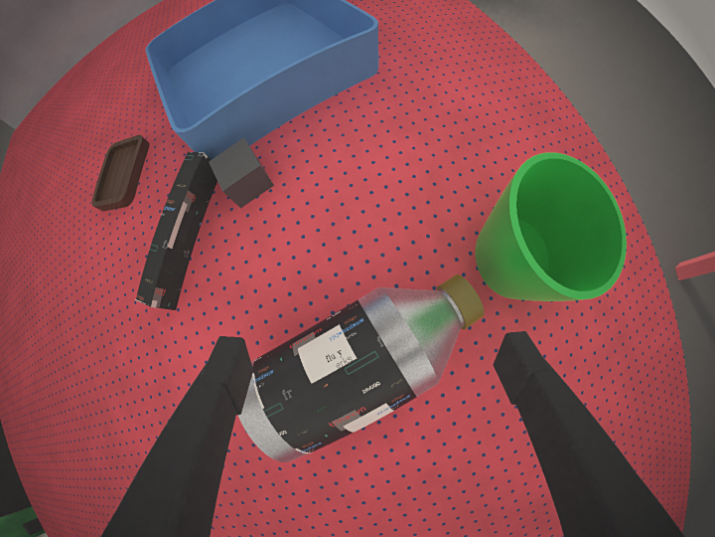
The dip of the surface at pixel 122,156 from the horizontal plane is 0°.
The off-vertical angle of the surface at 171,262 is 0°.
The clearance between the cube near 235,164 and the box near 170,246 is 0.8 cm.
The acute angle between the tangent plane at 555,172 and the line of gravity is 4°.
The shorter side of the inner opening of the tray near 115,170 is 5.0 cm.
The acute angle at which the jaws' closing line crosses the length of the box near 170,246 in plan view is 76°.
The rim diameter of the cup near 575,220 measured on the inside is 7.3 cm.
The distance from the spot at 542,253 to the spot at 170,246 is 27.6 cm.
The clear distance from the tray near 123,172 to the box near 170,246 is 8.2 cm.
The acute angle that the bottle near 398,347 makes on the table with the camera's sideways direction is 31°.
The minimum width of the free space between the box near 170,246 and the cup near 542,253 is 20.8 cm.
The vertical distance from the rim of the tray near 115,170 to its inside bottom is 0.8 cm.
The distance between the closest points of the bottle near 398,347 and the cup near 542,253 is 2.0 cm.
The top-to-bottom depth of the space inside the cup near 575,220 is 7.5 cm.
